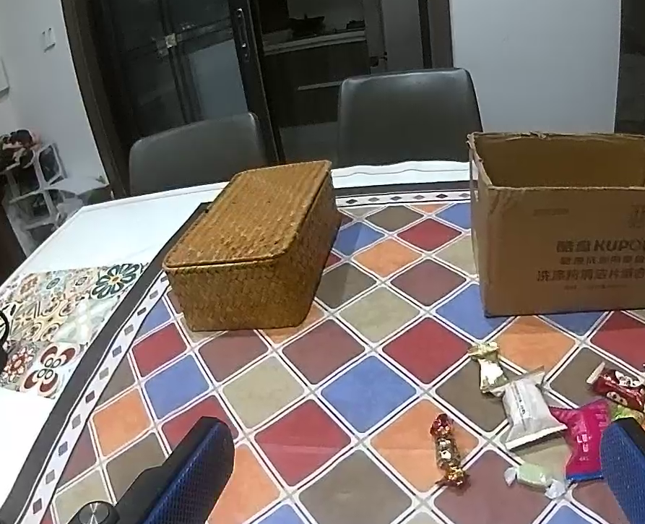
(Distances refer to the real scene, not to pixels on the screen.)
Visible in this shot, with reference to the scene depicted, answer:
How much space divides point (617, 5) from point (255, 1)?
52.17 inches

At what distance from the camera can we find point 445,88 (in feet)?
3.633

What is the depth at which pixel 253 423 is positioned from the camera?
391mm

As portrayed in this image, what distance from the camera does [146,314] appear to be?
57.8cm

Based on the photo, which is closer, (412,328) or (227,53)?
(412,328)

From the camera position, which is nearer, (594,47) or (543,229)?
(543,229)

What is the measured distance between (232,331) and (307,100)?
131.23 inches

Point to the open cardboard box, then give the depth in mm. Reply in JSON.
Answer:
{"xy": [589, 251], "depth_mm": 361}

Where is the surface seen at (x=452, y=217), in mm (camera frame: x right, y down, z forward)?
(186, -66, 622)

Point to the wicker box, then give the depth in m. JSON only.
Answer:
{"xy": [256, 244], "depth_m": 0.473}

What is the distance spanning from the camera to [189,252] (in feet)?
1.619

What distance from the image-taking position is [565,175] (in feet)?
1.523

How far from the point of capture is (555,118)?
136.9 cm

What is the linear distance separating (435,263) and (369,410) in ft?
0.757

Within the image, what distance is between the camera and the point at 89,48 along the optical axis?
5.398 ft

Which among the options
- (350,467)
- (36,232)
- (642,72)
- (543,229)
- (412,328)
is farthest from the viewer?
(642,72)

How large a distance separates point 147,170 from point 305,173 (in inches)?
23.74

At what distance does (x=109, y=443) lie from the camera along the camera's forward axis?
40.2 centimetres

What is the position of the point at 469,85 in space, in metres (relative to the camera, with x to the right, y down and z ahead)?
(0.377, -0.488, 1.096)
